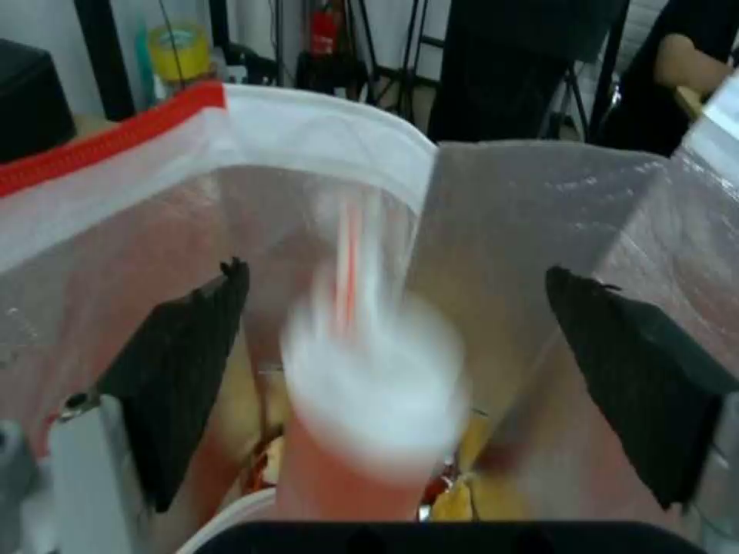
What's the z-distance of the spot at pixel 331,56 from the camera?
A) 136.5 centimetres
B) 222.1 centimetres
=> B) 222.1 centimetres
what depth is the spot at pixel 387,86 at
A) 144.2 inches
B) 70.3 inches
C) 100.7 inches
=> C) 100.7 inches
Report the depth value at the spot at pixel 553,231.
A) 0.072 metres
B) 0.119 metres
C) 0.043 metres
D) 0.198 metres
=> D) 0.198 metres
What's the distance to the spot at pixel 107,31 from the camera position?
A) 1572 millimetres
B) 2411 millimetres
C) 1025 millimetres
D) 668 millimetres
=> D) 668 millimetres
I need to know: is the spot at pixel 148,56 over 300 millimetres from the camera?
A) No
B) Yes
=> B) Yes
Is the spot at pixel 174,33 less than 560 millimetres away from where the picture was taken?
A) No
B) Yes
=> A) No
